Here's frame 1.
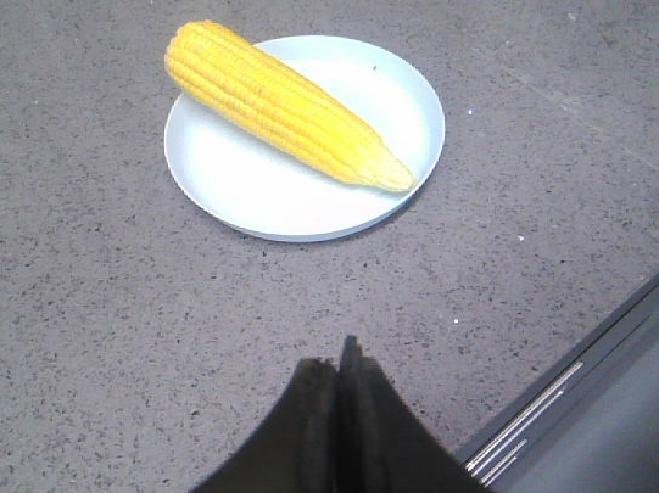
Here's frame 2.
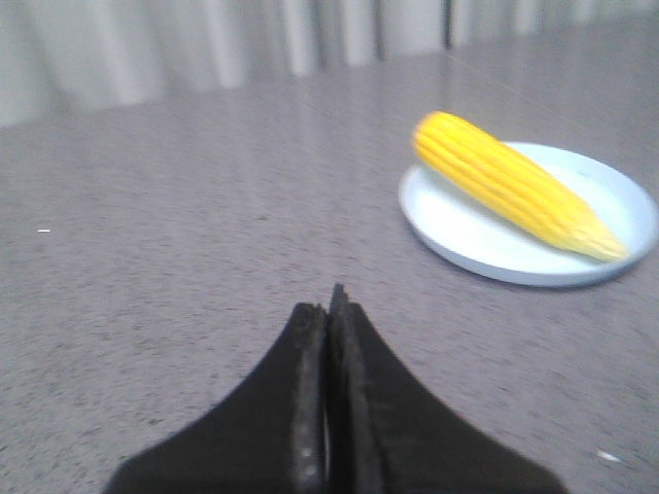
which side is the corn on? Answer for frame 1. left
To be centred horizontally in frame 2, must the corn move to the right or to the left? left
